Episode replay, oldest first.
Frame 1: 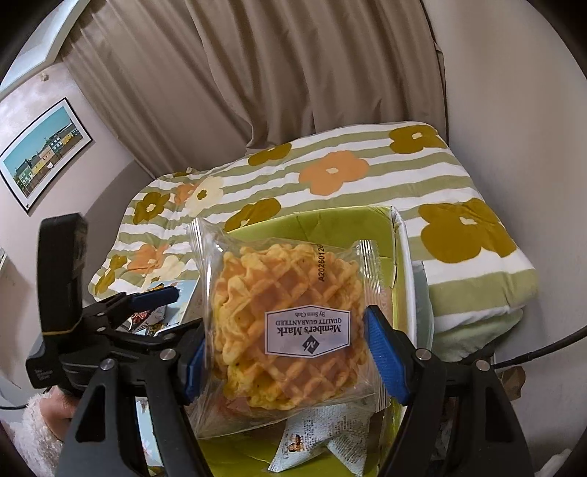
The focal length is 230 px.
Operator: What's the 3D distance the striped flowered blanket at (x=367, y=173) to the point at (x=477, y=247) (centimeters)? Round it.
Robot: About 51 cm
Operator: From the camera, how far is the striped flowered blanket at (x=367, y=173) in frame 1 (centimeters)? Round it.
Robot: About 77 cm
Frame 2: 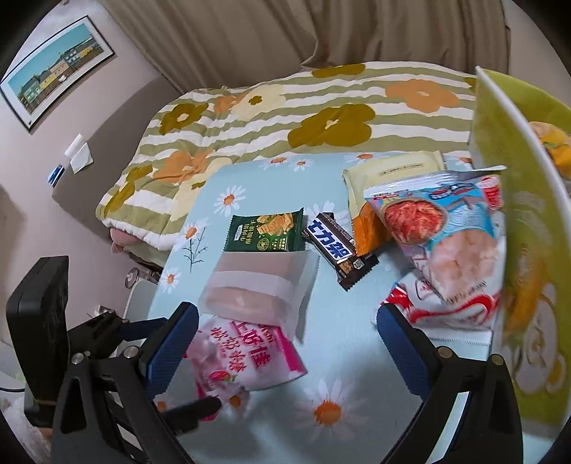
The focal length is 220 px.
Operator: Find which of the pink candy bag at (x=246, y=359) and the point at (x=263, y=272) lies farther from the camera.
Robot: The point at (x=263, y=272)
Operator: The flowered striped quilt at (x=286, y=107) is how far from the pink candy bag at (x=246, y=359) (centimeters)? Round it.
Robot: About 88 cm
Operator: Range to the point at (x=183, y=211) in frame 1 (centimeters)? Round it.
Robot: About 116 cm
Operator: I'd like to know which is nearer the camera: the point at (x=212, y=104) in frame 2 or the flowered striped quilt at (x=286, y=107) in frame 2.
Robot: The flowered striped quilt at (x=286, y=107) in frame 2
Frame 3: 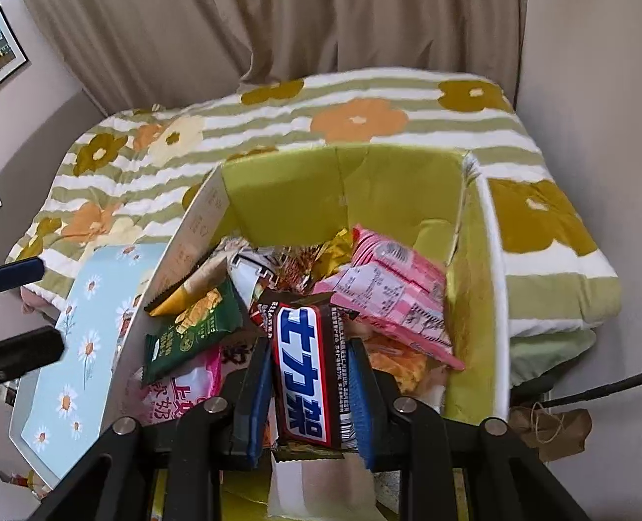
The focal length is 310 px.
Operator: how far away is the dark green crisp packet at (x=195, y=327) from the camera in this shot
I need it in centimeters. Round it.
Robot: About 18 cm
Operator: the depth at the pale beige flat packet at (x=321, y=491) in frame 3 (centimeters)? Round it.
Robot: About 14 cm
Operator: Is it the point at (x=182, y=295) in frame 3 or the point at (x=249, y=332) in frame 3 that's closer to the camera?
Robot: The point at (x=249, y=332) in frame 3
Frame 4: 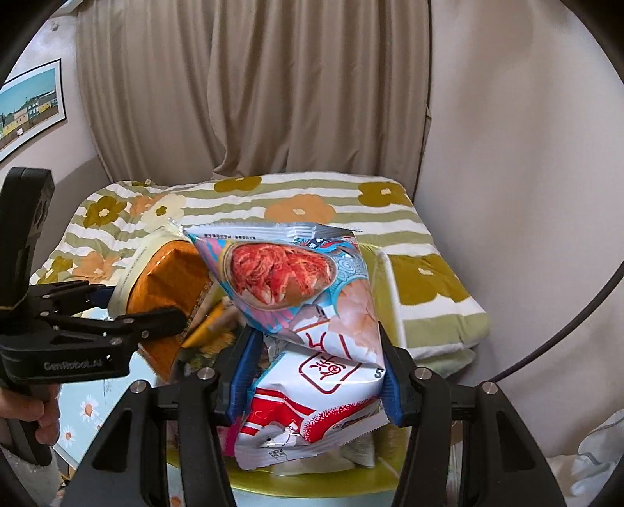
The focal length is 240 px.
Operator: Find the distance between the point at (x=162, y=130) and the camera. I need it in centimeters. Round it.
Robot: About 111 cm
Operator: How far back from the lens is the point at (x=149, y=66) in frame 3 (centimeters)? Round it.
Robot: About 117 cm
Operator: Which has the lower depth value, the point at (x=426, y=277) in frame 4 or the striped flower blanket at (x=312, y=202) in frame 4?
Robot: The point at (x=426, y=277) in frame 4
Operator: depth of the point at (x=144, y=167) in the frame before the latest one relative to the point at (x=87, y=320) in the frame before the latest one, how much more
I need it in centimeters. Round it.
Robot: About 62 cm
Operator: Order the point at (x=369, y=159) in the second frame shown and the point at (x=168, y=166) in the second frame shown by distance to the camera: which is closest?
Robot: The point at (x=369, y=159) in the second frame shown
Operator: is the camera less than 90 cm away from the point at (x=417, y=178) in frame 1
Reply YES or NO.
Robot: YES
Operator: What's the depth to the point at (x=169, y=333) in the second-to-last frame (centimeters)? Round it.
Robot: About 19 cm
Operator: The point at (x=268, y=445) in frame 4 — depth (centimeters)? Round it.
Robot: About 7 cm
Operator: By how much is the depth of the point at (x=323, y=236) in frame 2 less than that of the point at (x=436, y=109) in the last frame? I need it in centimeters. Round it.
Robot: 67 cm
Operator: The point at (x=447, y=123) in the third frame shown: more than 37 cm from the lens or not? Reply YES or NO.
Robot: YES
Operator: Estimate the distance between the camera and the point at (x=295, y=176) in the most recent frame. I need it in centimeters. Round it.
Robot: About 117 cm
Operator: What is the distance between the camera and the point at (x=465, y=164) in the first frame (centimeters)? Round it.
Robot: About 80 cm
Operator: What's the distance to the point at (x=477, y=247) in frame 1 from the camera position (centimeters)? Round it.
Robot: About 37 cm
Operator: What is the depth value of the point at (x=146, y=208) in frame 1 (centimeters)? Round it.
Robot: About 122 cm
